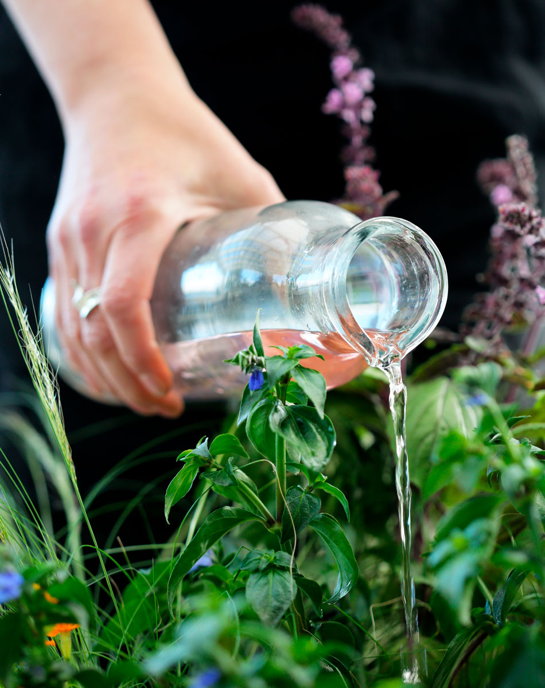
Prompt: how wide is the glass carafe located at [289, 292], more than 3 in? True or false?
Response: True.

Prompt: Next, the distance between the water stream located at [404, 516] and the glass carafe located at [289, 292].
Response: Roughly 4.7 in.

Prompt: Need the farther of the pink flowering stalk located at [349, 111] and the glass carafe located at [289, 292] from the camera.
Response: The pink flowering stalk.

Prompt: I want to know how far the water stream located at [404, 516] is from the camera.
Response: Roughly 15.3 in.

